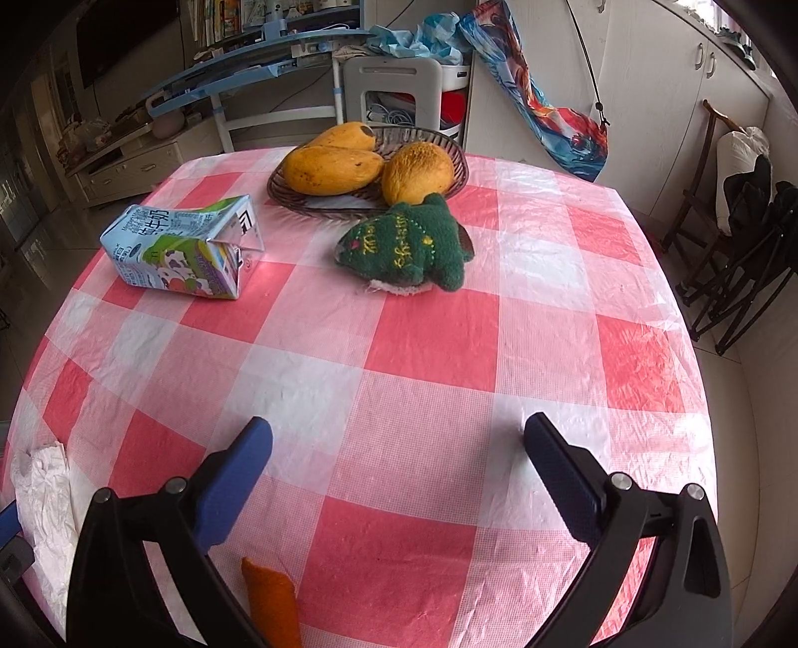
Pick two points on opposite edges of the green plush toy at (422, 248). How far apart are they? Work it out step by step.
True size ≈ 5.5 cm
Endpoints: (365, 278), (463, 228)
Size in the image = √((463 - 365)² + (278 - 228)²) = 110 px
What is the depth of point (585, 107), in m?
0.625
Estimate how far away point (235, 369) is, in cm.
12.8
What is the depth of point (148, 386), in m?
0.120
